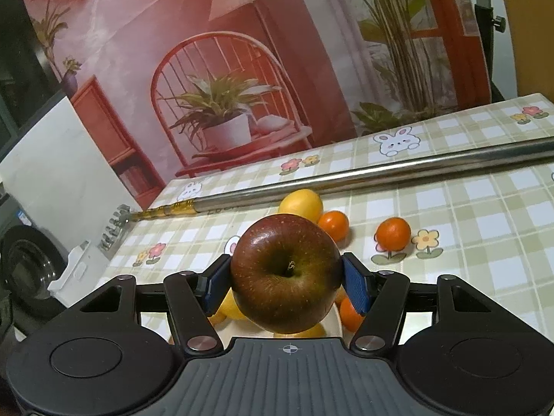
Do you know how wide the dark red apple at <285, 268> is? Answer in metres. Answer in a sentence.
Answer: The real-world width of the dark red apple at <285, 268> is close to 0.050 m.
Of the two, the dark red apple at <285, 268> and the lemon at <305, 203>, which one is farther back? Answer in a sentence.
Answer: Between the dark red apple at <285, 268> and the lemon at <305, 203>, the more distant from the lens is the lemon.
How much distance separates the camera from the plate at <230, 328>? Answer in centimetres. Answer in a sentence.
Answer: From the lens, the plate at <230, 328> is about 28.5 cm away.
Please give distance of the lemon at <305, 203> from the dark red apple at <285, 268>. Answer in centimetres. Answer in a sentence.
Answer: Measured point to point, the lemon at <305, 203> and the dark red apple at <285, 268> are 22.0 cm apart.
